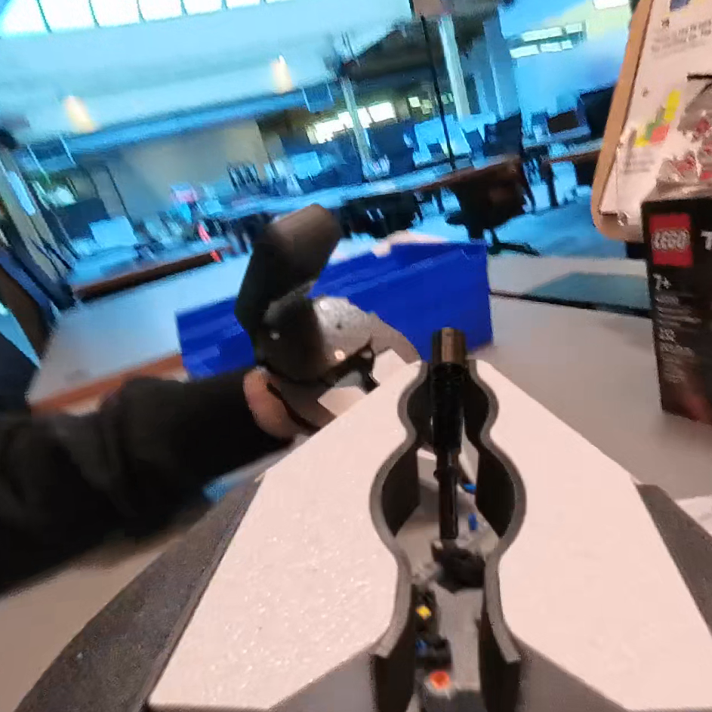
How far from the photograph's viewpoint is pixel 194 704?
0.063 metres

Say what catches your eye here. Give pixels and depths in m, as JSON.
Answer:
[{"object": "model", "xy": [451, 685], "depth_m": 0.196}, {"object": "blue bin", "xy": [396, 293], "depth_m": 0.574}, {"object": "thin black axle pin", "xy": [447, 434], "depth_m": 0.140}]

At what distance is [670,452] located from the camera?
33.8cm

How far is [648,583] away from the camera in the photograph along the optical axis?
70 mm

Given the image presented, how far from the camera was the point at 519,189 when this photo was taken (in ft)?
13.247

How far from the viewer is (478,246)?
62.2 centimetres

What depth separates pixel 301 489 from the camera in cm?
9.3

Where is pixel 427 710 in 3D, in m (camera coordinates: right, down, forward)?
(0.026, 0.126, 0.201)

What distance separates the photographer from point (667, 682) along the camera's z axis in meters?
0.058

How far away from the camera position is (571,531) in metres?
0.080
